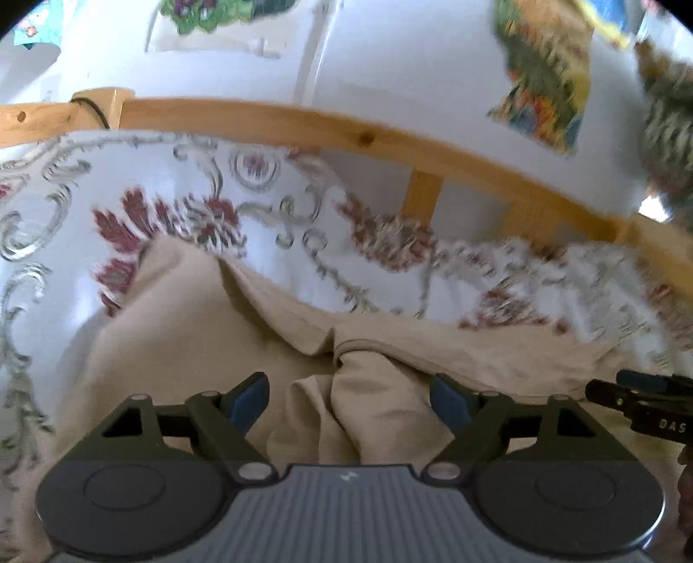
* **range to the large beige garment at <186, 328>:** 178 mm
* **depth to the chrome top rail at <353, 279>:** Not visible
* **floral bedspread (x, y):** <182, 182>
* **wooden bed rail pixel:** <390, 147>
